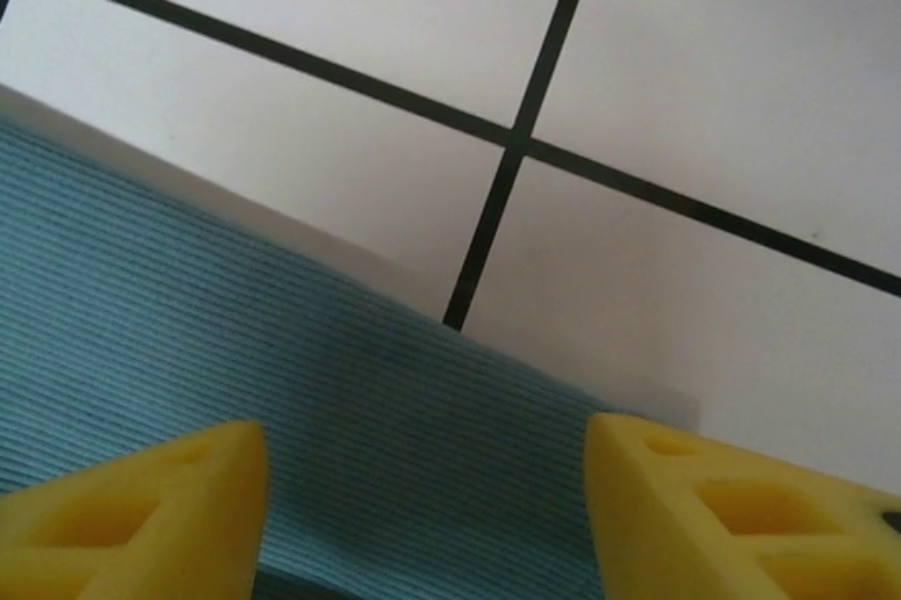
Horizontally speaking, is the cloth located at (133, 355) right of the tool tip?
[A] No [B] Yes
[A] No

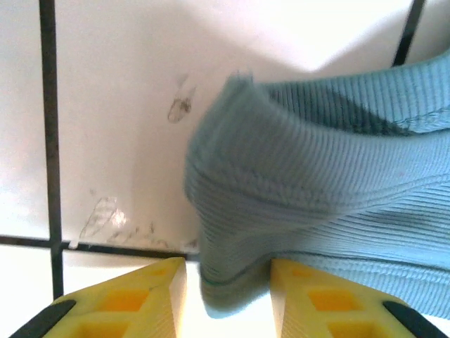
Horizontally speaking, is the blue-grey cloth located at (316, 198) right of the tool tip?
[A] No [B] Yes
[B] Yes

